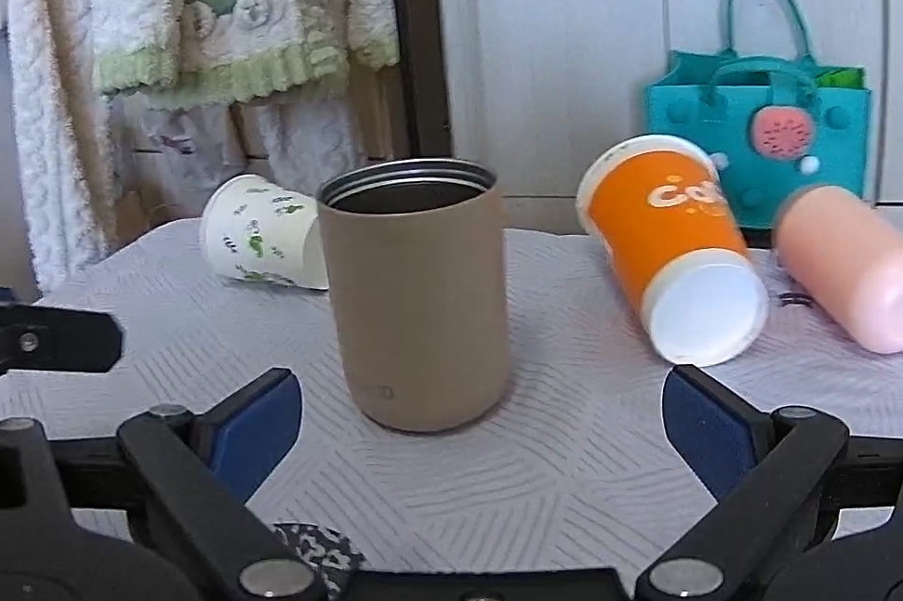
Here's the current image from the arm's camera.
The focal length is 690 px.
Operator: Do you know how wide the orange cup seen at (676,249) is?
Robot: around 6.8 centimeters
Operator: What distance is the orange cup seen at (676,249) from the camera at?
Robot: around 31.7 centimeters
